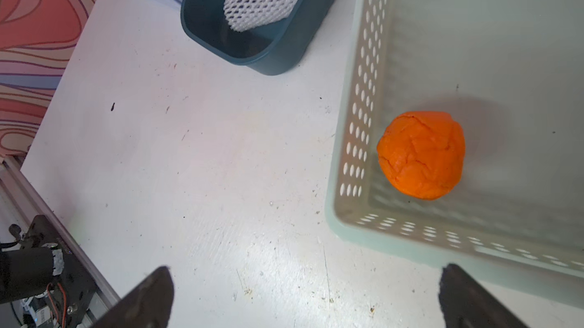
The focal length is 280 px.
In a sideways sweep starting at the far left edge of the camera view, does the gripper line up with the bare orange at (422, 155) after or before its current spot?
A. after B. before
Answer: A
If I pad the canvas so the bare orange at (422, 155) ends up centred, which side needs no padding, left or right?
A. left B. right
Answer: A
